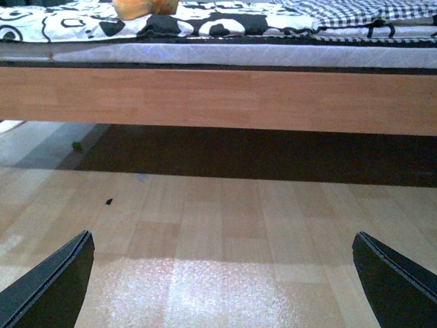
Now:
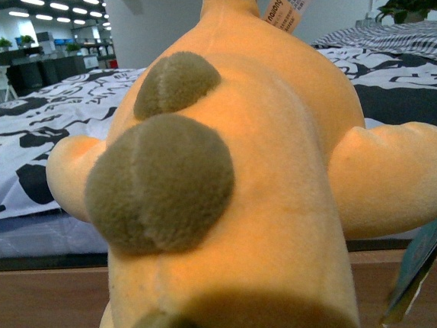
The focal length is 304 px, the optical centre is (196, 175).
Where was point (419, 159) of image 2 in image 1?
out of view
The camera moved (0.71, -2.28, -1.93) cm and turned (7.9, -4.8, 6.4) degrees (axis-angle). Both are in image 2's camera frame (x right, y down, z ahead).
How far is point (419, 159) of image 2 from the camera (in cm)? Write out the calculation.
Same point in image 1: out of view, so can't triangulate
Depth by eye ≈ 10.3 cm
